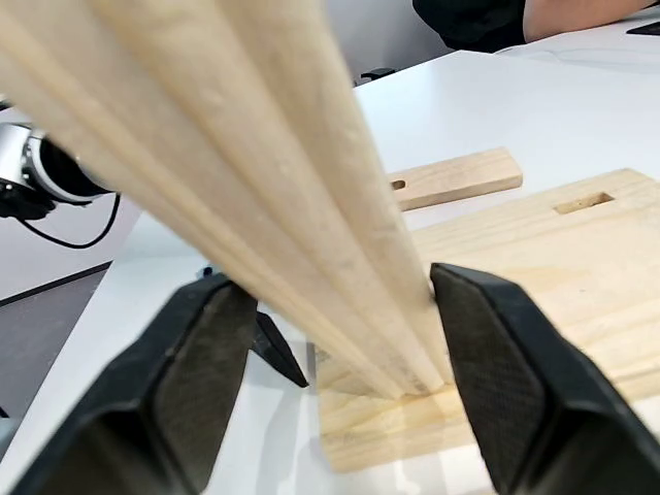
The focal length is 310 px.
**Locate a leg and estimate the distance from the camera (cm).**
[258, 155], 6 cm

